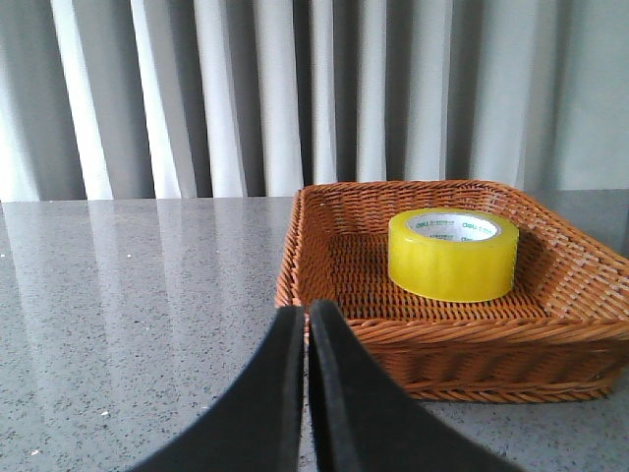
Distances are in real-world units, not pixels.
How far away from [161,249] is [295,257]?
271 millimetres

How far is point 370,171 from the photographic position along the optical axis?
78.0 cm

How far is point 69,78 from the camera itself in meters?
0.74

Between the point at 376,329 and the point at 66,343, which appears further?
the point at 66,343

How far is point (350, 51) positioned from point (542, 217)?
0.42 metres

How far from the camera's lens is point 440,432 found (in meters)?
0.07

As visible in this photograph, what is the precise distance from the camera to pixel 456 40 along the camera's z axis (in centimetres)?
73.9

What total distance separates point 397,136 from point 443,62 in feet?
0.43

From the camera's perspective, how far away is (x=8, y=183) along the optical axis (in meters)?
0.79

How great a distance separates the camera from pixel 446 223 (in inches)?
18.50

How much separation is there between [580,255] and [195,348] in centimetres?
30.5

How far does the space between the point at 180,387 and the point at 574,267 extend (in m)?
0.30

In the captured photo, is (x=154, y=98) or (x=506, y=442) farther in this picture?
(x=154, y=98)

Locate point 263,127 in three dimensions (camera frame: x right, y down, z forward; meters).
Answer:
(-0.083, -0.140, 0.775)

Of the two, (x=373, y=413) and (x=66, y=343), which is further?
(x=66, y=343)

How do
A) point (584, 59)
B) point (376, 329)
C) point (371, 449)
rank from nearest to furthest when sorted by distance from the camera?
1. point (371, 449)
2. point (376, 329)
3. point (584, 59)

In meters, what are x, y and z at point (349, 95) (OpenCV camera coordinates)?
(0.054, -0.188, 0.767)

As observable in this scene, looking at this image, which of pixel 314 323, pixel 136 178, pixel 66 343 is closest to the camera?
pixel 314 323

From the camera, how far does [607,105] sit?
2.425 feet

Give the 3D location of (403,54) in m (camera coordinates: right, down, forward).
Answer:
(0.133, -0.241, 0.731)

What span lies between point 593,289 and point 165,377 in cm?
30.8

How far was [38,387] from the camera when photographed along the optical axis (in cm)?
32.7

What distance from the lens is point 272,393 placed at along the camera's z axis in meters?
0.07
